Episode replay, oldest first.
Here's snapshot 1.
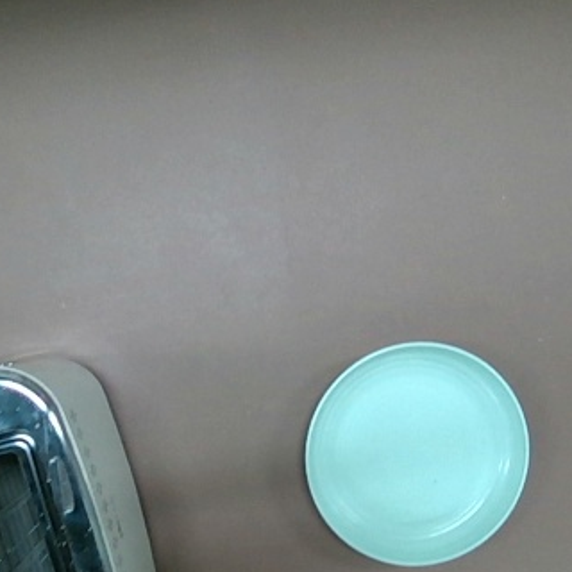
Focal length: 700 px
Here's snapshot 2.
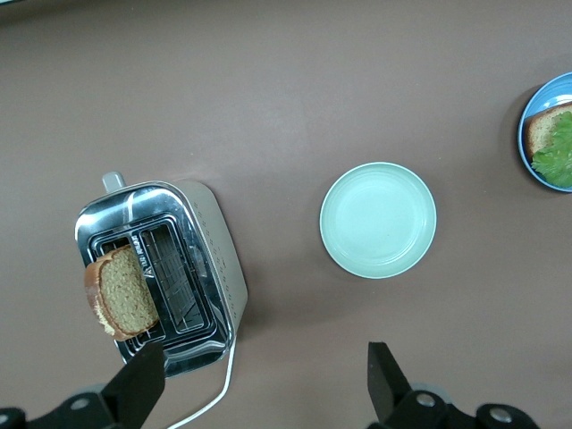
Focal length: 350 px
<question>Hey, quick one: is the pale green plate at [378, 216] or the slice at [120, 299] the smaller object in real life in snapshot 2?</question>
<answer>The slice.</answer>
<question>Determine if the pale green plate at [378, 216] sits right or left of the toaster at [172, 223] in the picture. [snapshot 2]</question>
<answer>Right.</answer>
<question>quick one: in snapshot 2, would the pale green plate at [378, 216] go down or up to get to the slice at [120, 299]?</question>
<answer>Down.</answer>
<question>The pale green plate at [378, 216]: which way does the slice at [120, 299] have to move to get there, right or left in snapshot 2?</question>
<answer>Right.</answer>
